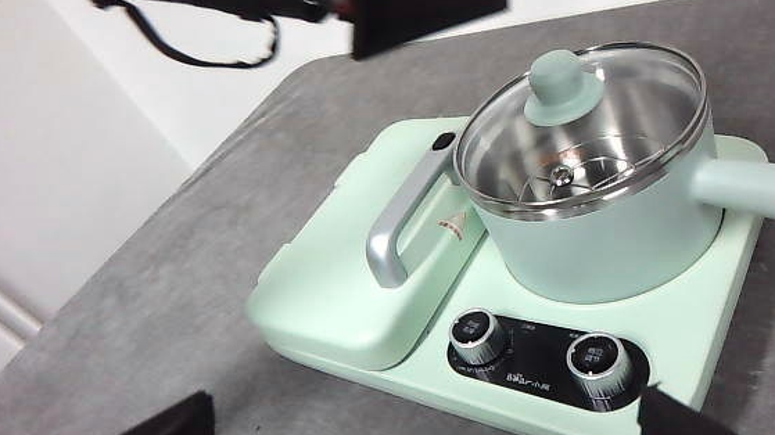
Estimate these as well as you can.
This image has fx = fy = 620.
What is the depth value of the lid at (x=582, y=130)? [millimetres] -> roughly 389 mm
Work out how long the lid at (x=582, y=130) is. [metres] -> roughly 0.155 m
